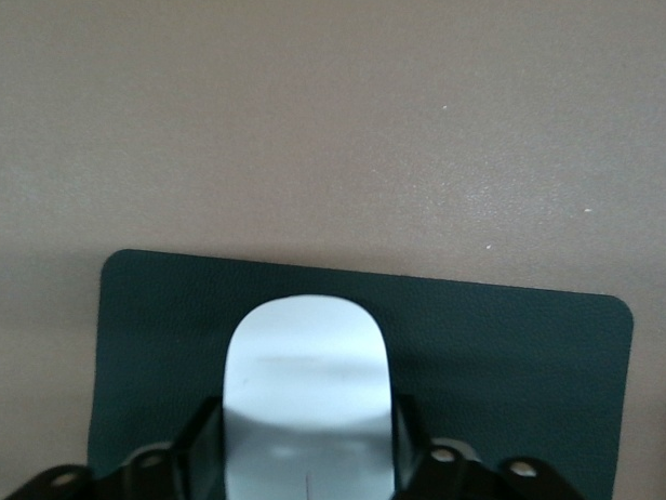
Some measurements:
point (x=228, y=39) distance from viewpoint: 15.4 cm.
white mouse pixel: (x=308, y=357)
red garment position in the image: Not in view.
